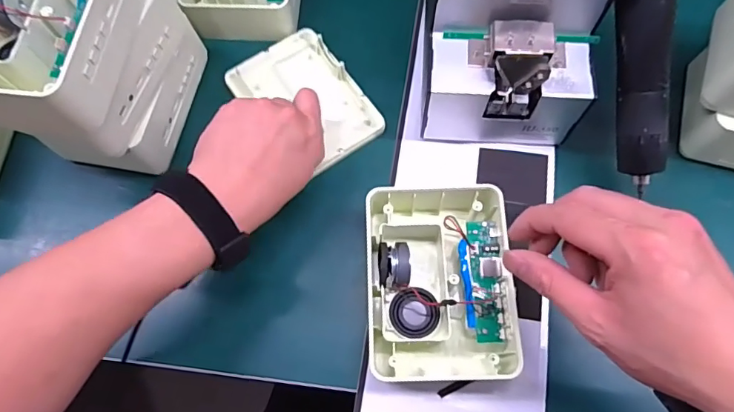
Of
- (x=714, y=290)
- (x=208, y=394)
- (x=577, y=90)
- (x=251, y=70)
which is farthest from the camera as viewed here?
(x=208, y=394)

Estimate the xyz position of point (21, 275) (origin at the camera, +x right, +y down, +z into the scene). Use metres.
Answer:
(-0.183, 0.037, 0.252)

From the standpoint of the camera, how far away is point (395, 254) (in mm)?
362

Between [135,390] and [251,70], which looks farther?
[135,390]

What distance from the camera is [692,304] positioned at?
216 mm

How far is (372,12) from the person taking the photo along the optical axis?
478 mm

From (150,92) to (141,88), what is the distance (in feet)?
0.04

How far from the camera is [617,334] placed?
236mm

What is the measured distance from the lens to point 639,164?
14.43 inches

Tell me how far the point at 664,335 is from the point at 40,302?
30.9 centimetres

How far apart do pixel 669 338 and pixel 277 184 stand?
0.809 ft

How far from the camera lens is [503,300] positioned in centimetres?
35.4

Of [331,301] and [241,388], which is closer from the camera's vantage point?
[331,301]

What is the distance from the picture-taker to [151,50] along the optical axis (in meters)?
0.37

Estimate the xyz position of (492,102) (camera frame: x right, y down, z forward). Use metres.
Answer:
(0.099, -0.081, 0.373)

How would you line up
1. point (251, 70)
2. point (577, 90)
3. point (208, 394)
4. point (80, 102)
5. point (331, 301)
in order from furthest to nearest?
point (208, 394) → point (251, 70) → point (331, 301) → point (577, 90) → point (80, 102)

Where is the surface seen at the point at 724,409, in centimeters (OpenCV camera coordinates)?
(16.3, 9.3, 21.6)

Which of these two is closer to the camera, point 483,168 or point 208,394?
point 483,168

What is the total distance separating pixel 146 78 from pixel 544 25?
1.012 feet

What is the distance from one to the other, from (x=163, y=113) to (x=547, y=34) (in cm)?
31.8

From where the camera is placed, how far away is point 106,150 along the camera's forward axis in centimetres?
35.6

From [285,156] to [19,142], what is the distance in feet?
0.96

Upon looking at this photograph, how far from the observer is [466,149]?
43.2 centimetres
